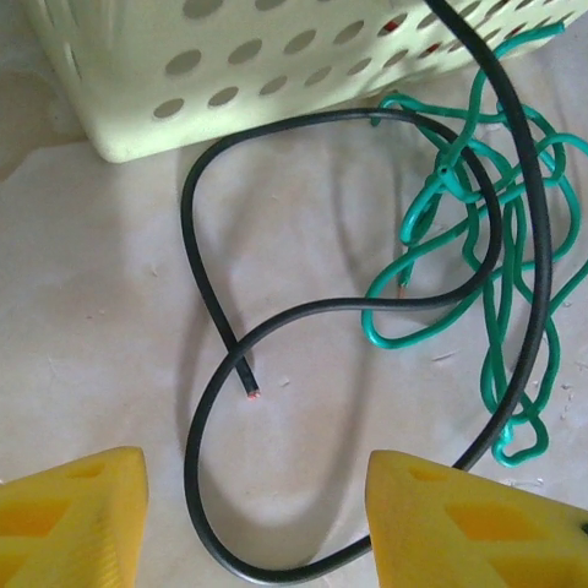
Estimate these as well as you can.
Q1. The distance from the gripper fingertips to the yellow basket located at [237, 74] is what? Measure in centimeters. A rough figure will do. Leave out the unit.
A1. 9

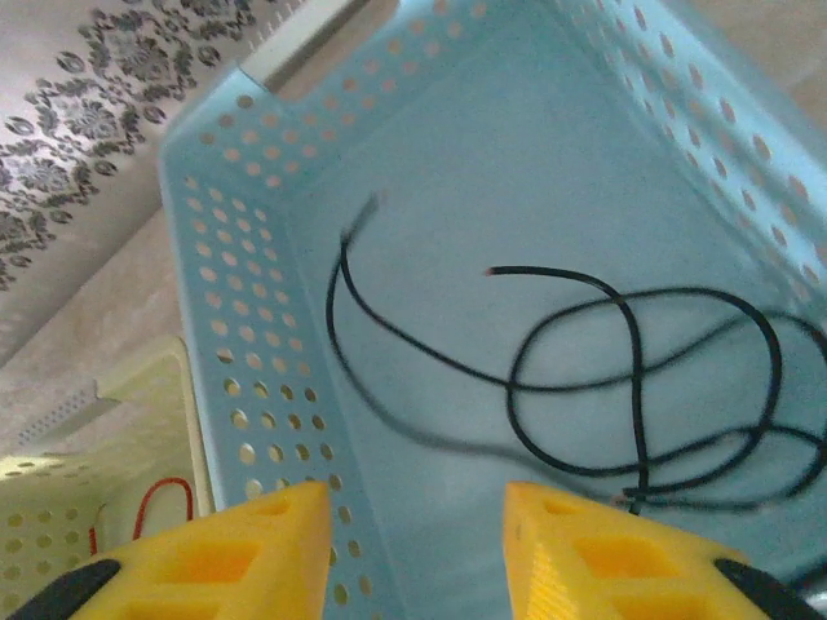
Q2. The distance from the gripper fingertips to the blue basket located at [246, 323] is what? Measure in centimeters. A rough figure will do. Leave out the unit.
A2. 17

